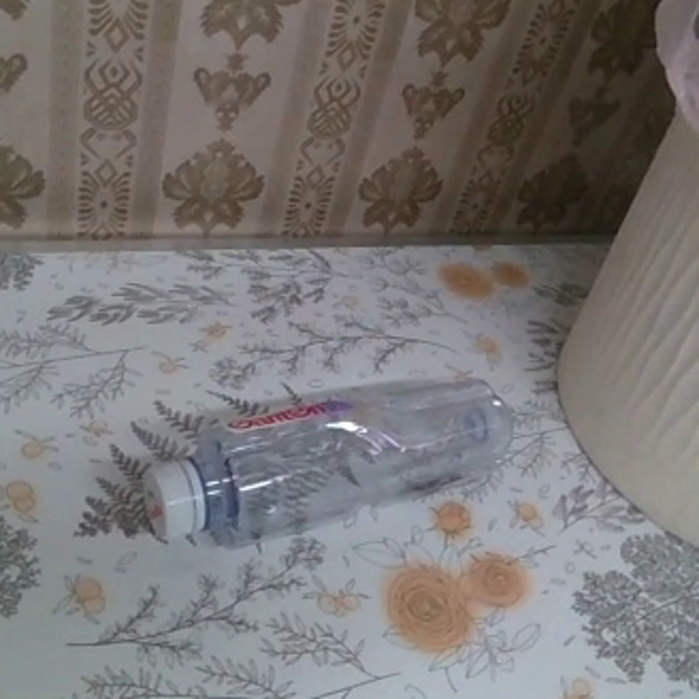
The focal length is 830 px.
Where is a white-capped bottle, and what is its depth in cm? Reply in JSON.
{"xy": [290, 469], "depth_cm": 37.0}
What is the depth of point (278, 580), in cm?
37.8
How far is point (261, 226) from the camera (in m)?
0.591
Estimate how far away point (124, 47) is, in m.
0.466
